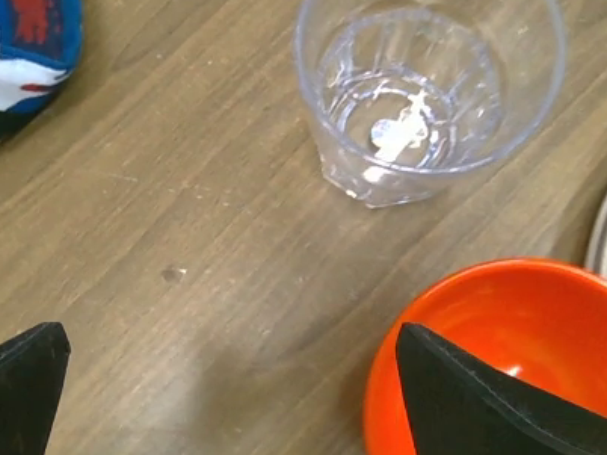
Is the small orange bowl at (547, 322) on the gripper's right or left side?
It's right for the small orange bowl at (547, 322).
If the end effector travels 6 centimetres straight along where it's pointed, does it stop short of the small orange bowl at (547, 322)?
No.
